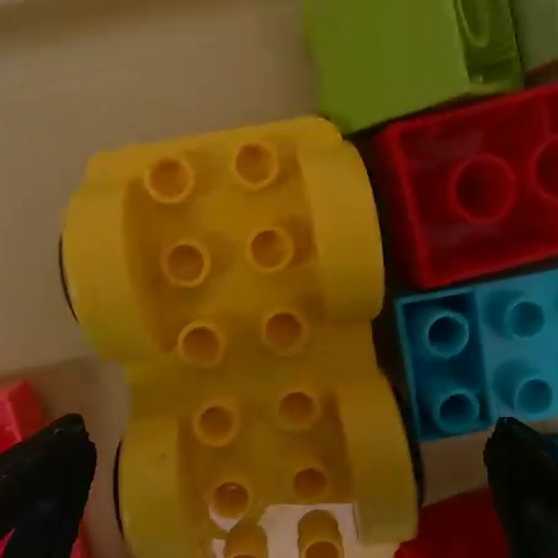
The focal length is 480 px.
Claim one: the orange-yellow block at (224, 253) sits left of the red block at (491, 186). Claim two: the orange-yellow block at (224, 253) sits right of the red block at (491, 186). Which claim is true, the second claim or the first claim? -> The first claim.
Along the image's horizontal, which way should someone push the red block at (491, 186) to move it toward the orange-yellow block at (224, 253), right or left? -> Left.
